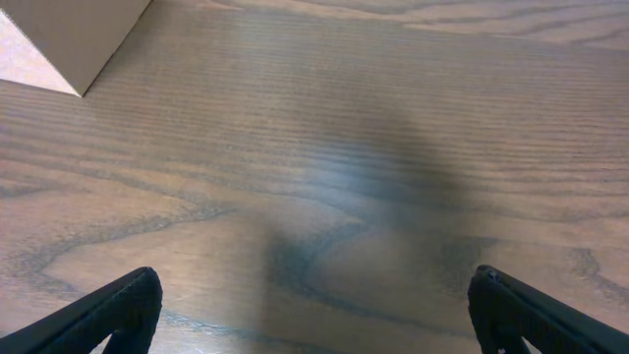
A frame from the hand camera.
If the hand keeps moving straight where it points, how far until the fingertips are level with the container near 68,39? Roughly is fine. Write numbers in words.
Fifteen centimetres
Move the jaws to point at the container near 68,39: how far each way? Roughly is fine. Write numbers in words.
Sixteen centimetres left / seven centimetres up
